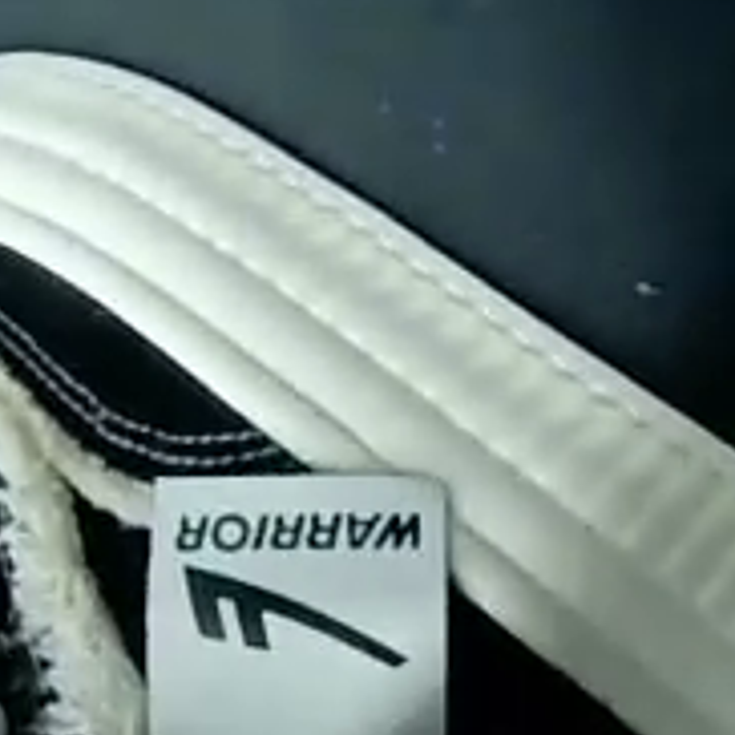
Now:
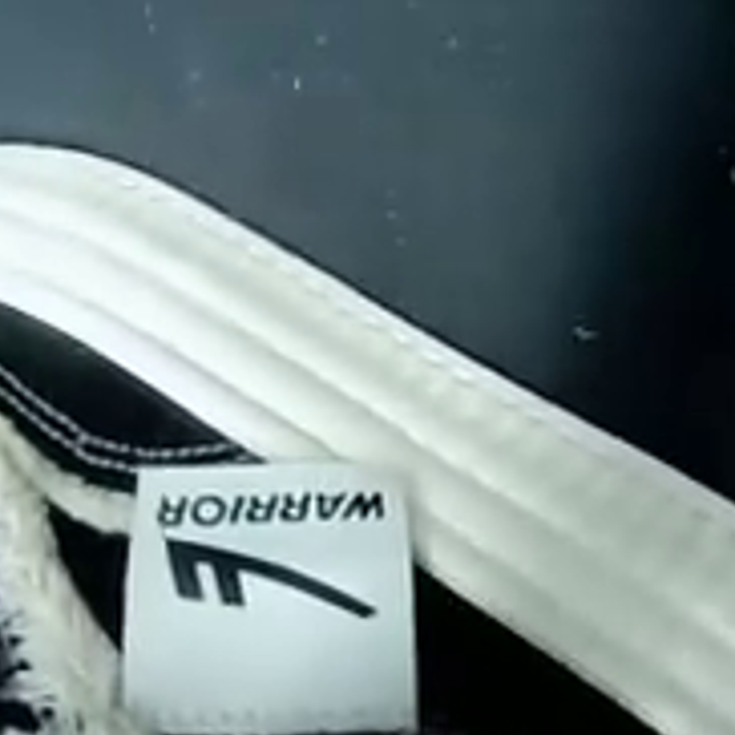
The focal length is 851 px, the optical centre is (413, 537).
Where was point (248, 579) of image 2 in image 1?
[271, 618]
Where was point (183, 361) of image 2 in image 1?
[208, 330]
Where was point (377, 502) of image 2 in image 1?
[413, 526]
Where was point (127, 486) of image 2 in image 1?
[148, 478]
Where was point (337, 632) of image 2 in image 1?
[364, 681]
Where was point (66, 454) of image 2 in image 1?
[87, 430]
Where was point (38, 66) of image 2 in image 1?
out of view
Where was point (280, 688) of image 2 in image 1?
out of view
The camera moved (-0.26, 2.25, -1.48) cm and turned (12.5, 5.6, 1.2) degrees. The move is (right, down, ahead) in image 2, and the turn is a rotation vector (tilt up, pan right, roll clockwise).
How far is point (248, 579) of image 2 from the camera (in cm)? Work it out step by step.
In image 1: (271, 618)
Lens distortion: small
With the camera's turn undone = (271, 618) rotated by (-12.5, -5.6, -1.2) degrees = (178, 821)
Disparity in y = 821 − 579 = 242 px
Pixels from centre = 821 − 537 = 284 px
Depth = (focal length × move down − pixels from centre × move ahead) / disparity = (851 × 2.25 − 284 × (-1.48)) / 242 = (1914.75 − (-420.32)) / 242 = 2335.07 / 242 = 9.6 cm
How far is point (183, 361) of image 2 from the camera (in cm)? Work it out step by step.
In image 1: (208, 330)
Lens distortion: too large to triangulate
Estimated depth ≈ 11.7 cm
